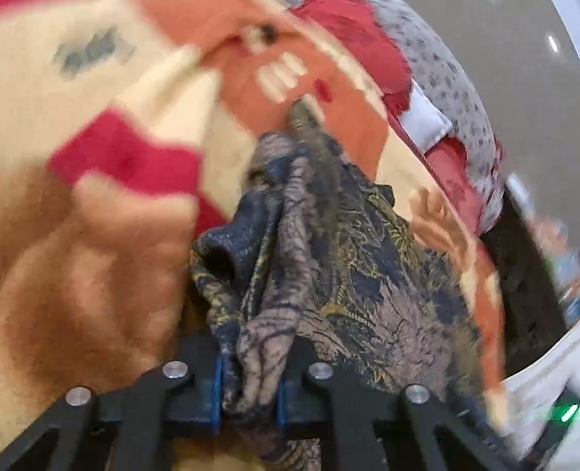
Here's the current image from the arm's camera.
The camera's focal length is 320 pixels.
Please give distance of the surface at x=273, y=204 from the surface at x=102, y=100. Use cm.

Just about 9.5cm.

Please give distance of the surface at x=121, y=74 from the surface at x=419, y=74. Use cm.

Just about 104.1cm.

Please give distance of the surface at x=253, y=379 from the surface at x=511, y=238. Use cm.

Just about 158.6cm.

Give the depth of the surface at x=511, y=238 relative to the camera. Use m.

Roughly 1.236m from the viewpoint.

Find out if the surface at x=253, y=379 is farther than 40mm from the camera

Yep.

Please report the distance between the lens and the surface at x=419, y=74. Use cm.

That's 89.9cm.

